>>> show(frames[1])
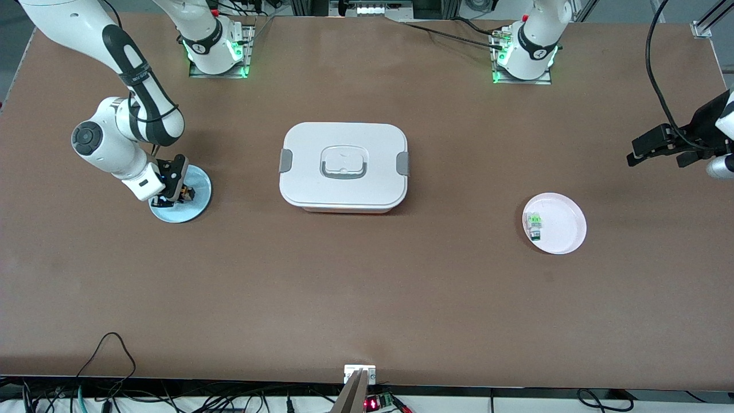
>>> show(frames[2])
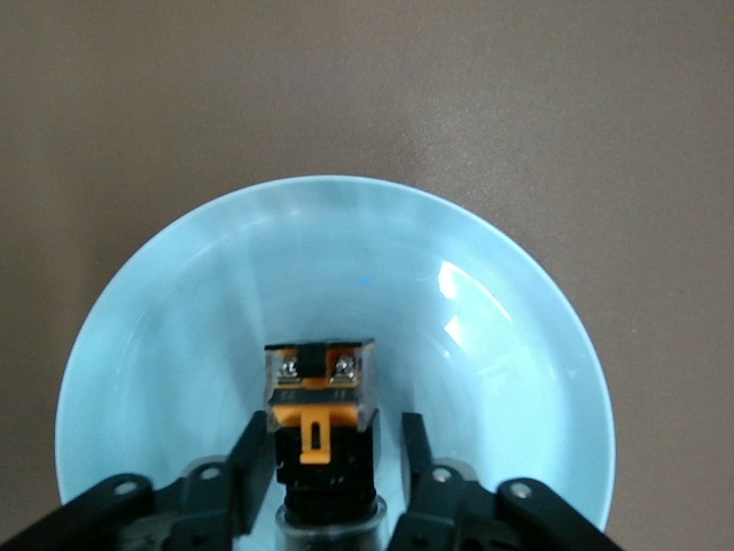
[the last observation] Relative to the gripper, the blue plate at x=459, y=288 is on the right.
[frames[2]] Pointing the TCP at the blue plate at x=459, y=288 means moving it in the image up.
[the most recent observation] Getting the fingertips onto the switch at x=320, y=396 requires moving 0.1 inches left, 1.2 inches up and 1.5 inches back.
